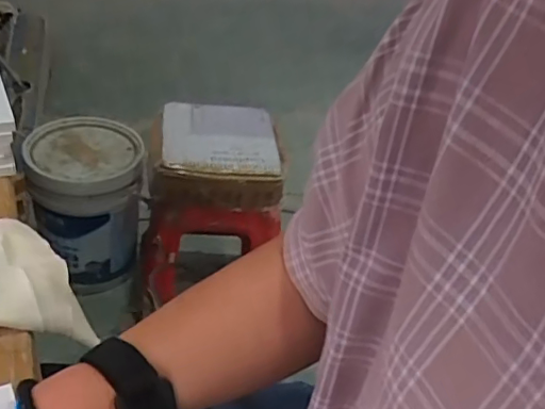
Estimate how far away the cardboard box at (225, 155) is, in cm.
139.3
